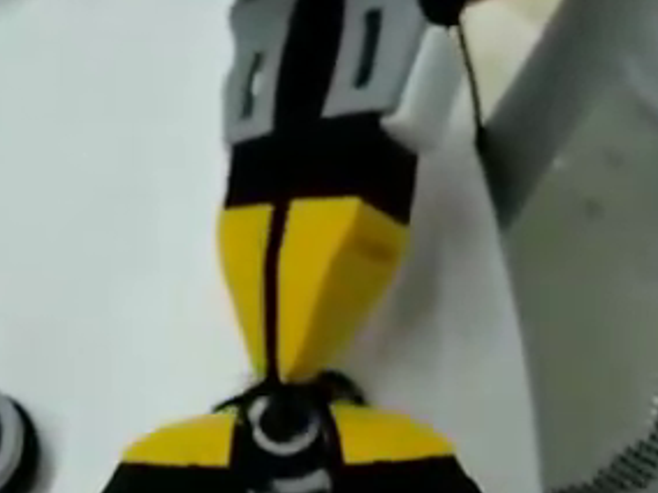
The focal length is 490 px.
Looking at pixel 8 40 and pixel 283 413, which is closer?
pixel 283 413

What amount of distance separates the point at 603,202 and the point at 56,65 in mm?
385

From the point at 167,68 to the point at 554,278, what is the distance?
0.277 m

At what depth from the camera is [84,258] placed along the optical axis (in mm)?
191

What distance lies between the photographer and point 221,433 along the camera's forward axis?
100mm

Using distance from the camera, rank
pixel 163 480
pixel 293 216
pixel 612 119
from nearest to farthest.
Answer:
1. pixel 163 480
2. pixel 293 216
3. pixel 612 119

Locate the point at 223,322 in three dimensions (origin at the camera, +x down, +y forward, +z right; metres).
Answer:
(0.028, 0.172, -0.037)

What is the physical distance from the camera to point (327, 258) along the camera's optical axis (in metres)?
0.116

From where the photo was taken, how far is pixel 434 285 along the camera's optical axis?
0.608 feet

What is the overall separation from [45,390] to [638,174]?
0.796 feet

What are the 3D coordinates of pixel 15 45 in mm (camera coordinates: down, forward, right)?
(-188, 373, -299)

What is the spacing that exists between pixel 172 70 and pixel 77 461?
0.266 metres

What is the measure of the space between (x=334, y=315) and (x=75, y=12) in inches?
18.93

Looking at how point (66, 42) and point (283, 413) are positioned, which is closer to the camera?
point (283, 413)

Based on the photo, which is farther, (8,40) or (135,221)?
(8,40)

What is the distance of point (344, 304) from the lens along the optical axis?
0.397ft

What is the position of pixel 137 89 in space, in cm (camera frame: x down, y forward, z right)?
(-10.2, 29.4, -12.5)

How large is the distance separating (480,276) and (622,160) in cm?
8.3

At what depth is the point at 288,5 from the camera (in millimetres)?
150

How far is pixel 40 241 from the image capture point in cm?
19.6

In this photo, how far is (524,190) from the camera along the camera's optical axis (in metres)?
0.239

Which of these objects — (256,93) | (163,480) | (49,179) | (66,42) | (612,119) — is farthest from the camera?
(66,42)

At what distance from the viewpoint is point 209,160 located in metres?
0.238
